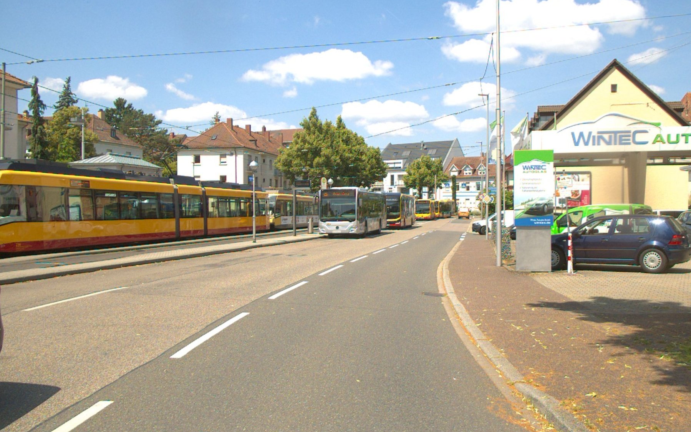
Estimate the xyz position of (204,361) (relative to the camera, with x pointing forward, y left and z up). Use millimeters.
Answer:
(6608, 1498, -1467)

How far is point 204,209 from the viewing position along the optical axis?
3651cm

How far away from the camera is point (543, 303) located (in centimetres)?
1069

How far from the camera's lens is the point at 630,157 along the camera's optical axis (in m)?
26.1

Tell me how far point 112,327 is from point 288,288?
4.74 metres

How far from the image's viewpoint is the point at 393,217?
5669 cm

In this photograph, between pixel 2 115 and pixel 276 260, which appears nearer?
pixel 276 260

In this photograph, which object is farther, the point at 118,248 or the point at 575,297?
the point at 118,248

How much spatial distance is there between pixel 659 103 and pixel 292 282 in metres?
44.6

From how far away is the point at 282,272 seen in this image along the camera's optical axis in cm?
1628

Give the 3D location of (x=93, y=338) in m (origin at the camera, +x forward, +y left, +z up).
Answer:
(7.72, 3.11, -1.44)

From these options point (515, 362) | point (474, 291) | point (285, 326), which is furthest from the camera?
point (474, 291)

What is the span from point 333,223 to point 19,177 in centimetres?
1909

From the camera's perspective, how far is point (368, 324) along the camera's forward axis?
29.0 ft

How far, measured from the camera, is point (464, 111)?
32.1 metres

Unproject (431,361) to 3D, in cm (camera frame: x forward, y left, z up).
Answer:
(664, -92, -149)

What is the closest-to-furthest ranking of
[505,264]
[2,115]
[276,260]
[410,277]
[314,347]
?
[314,347], [410,277], [505,264], [276,260], [2,115]

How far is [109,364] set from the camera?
21.2 feet

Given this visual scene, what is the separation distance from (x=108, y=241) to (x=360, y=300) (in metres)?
19.0

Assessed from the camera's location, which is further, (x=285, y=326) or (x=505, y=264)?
(x=505, y=264)

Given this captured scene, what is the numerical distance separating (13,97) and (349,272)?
1504 inches

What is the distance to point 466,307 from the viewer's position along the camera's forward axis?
421 inches

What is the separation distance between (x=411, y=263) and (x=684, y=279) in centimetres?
831
